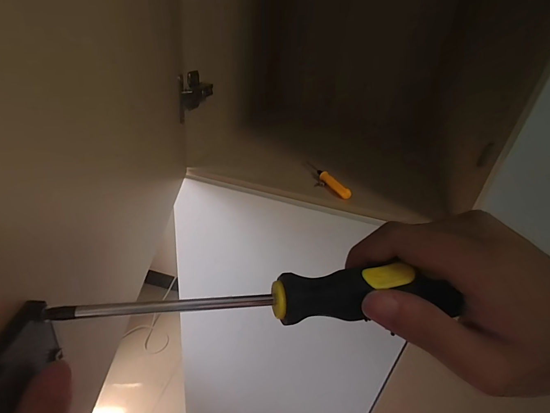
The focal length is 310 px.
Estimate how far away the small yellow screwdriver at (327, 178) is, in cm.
49.7
